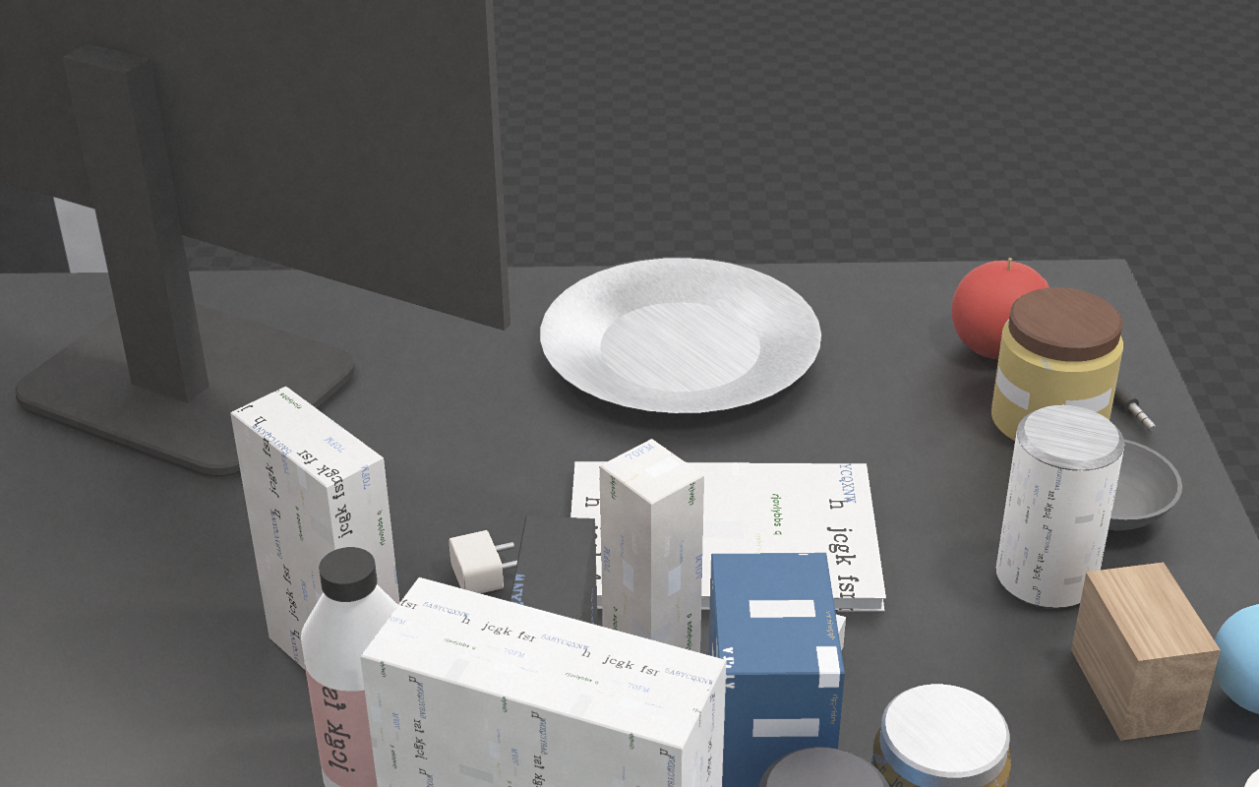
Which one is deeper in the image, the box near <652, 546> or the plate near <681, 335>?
the plate
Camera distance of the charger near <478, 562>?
3.7 feet
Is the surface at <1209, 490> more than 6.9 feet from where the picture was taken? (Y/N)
N
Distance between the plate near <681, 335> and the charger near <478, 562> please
1.1 feet
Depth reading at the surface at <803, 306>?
4.6 feet
